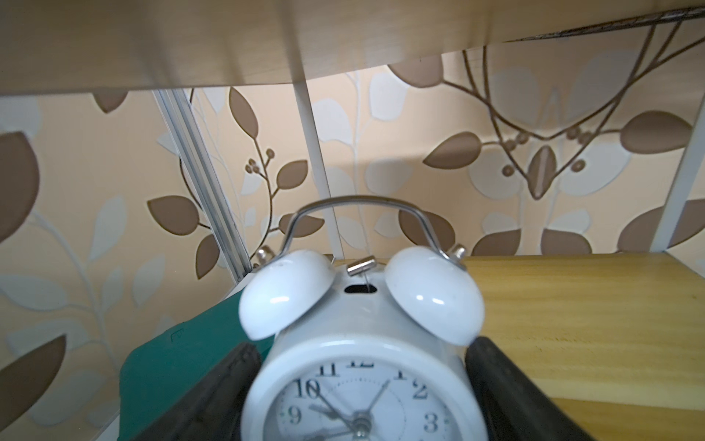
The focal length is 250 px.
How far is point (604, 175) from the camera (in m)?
0.349
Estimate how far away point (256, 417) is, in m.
0.073
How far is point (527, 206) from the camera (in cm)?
39.3
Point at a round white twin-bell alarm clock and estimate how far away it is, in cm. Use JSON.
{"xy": [366, 336], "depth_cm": 7.2}
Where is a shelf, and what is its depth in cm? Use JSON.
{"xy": [572, 305], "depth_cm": 17.2}
